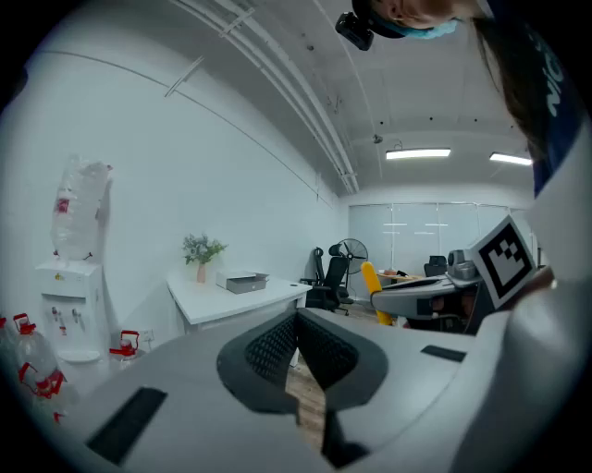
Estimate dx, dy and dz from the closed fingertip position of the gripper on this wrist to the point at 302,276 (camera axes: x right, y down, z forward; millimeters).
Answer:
(84, 542, 1975)

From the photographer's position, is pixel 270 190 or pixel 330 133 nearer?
pixel 270 190

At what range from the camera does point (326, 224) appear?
111.06 inches

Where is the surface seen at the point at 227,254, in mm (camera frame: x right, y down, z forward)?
(-580, 141, 1103)

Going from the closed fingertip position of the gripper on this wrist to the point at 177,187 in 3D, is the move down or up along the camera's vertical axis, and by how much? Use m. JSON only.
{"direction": "up", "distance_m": 0.402}

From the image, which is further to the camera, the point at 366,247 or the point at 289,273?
the point at 366,247

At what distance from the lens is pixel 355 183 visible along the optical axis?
2.914 m

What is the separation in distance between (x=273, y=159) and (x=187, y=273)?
1482 mm

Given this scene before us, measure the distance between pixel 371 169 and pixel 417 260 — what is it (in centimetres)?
250.3

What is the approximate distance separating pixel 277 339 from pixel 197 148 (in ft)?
4.276

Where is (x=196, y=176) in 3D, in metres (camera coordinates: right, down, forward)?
(-0.739, -0.455, 0.862)

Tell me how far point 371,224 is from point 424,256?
1423 mm

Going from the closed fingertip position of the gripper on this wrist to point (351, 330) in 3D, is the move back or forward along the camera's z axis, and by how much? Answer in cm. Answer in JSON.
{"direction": "back", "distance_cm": 4.5}

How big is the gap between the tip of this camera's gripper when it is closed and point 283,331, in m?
0.033

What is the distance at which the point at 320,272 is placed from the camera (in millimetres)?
2216

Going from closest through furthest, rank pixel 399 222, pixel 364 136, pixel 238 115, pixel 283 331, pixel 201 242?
pixel 283 331 < pixel 201 242 < pixel 238 115 < pixel 364 136 < pixel 399 222

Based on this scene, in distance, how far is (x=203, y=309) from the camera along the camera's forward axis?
45.3 cm

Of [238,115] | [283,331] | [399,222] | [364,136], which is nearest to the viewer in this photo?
[283,331]

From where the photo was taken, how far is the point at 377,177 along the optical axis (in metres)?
3.124

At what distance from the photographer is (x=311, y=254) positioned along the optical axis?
2.307 m

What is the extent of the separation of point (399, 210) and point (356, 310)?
8.143ft

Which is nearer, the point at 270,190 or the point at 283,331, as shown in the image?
the point at 283,331

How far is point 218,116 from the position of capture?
920 millimetres

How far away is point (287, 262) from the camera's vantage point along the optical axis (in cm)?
178.7

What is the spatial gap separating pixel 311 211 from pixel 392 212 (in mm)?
2112

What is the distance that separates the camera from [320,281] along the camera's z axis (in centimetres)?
222.4

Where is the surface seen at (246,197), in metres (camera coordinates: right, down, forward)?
(-0.470, -0.388, 1.258)
